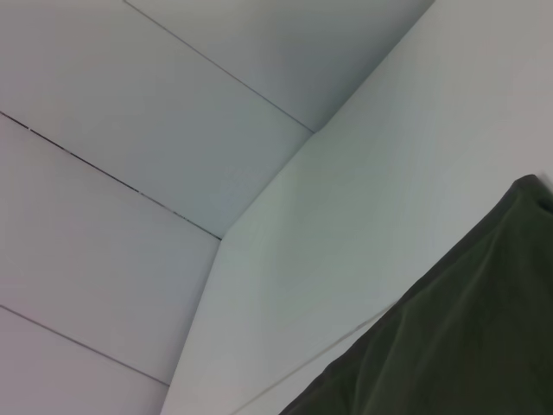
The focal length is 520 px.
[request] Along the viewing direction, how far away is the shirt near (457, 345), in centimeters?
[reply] 36.9 centimeters.
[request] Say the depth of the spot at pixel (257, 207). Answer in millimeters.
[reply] 1162 millimeters.
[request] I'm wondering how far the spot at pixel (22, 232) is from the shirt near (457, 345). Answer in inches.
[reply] 35.7 inches.
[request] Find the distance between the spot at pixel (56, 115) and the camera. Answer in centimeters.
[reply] 107.9 centimeters.
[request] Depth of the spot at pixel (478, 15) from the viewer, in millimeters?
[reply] 683 millimeters.
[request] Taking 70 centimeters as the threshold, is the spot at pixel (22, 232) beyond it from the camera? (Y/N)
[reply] Y.
